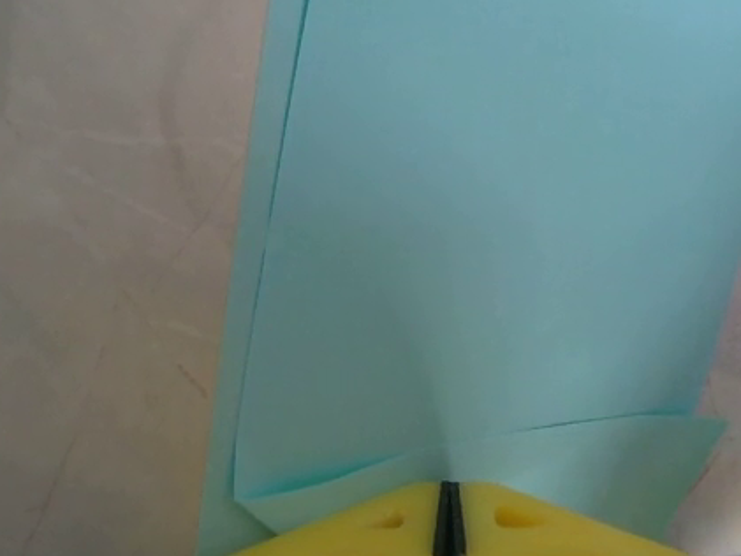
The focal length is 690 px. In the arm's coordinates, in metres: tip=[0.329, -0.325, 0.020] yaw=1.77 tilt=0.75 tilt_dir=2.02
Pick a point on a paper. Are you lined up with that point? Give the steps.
Paper: pixel (555, 29)
Going straight down, the gripper lands at: (440, 512)
Gap right in the image ≈ 0.016 m
Gap up in the image ≈ 0.063 m
Image right, in the arm's axes = (cos(yaw), sin(yaw)) = (cos(1.77), sin(1.77)) = (-0.198, 0.980)
Image up, in the arm's axes = (-sin(yaw), cos(yaw)) = (-0.980, -0.198)
Move = gap right · image right + gap up · image up = 0.016 · (-0.198, 0.980) + 0.063 · (-0.980, -0.198) = (-0.065, 0.003) m
New position = tip + move = (0.329, -0.325) + (-0.065, 0.003) = (0.264, -0.322) m
Length of the move = √((-0.065)² + 0.003²) = 0.065 m
Lined up (within 0.02 m)? 0.065 ≥ 0.02, so no
